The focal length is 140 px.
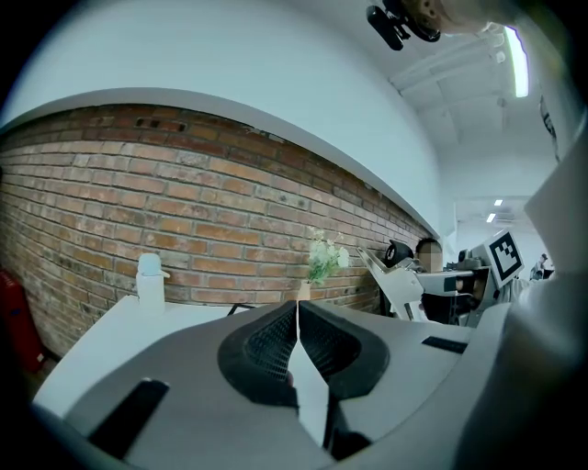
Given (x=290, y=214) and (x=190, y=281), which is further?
(x=290, y=214)

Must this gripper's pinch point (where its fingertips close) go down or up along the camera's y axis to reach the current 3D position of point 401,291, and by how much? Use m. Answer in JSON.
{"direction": "down", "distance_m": 0.030}

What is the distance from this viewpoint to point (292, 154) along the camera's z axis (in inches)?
21.49

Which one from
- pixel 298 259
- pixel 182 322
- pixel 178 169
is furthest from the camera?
pixel 298 259

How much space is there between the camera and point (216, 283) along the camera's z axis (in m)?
0.441

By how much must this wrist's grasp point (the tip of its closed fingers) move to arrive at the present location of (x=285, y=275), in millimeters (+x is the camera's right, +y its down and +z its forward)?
(-50, 121, 454)

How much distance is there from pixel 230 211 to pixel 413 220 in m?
1.680

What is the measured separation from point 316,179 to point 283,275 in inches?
17.85

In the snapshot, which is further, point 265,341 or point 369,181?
point 369,181

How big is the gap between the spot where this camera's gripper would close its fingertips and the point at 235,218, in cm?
42.9

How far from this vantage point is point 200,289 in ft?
1.361

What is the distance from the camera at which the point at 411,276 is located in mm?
153

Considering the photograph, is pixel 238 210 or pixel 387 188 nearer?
pixel 238 210

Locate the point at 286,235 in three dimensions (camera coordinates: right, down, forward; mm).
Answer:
(-36, 5, 557)

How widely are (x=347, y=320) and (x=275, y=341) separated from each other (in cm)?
4.3

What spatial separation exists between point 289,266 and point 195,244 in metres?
0.368

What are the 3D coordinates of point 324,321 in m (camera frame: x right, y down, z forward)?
(0.016, 0.048, 0.067)

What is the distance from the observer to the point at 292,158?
547mm

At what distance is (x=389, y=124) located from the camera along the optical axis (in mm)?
684

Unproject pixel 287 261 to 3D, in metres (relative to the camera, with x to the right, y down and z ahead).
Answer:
(-0.034, 0.112, 0.565)

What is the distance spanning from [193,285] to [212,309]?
10.8 cm

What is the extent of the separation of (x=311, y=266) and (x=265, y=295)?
22.0cm

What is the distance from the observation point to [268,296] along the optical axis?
535mm

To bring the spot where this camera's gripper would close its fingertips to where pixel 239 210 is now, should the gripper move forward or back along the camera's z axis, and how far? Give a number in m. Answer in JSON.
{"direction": "forward", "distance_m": 0.357}

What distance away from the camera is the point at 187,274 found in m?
0.394

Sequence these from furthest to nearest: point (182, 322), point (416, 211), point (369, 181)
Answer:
point (416, 211)
point (369, 181)
point (182, 322)

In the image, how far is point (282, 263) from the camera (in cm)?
55.6
